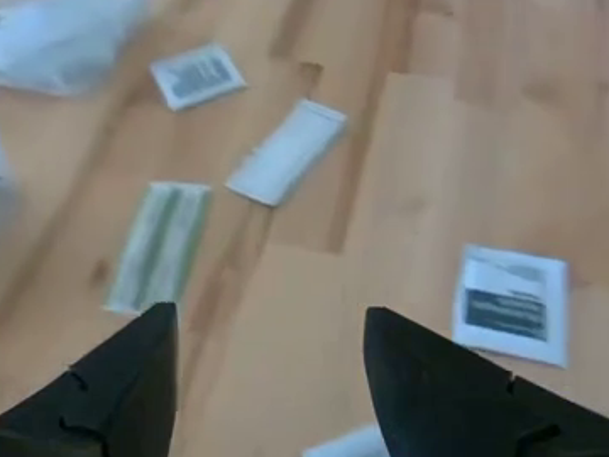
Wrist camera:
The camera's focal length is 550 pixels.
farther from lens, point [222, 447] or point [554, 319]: point [554, 319]
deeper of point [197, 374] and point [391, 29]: point [391, 29]
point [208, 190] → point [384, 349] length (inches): 10
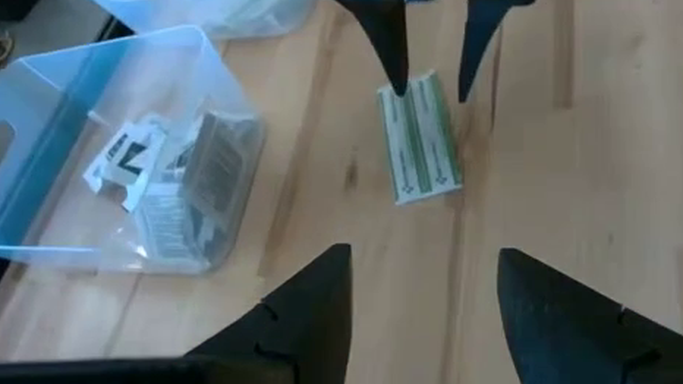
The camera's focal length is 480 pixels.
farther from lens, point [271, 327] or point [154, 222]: point [154, 222]
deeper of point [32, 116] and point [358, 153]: point [32, 116]
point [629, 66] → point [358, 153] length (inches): 6
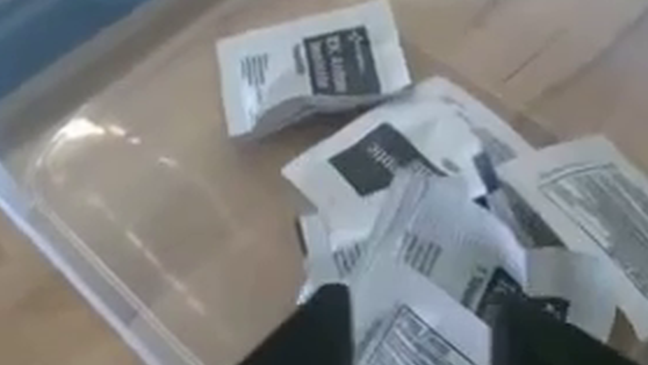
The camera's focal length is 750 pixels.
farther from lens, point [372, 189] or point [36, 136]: point [36, 136]
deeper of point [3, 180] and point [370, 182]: point [3, 180]
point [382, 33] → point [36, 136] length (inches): 4
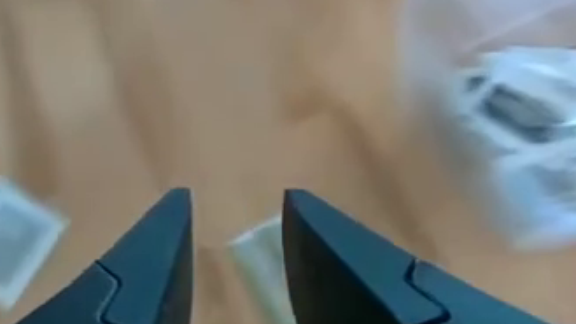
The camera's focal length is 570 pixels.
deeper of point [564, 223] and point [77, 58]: point [77, 58]
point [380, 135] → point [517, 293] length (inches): 4
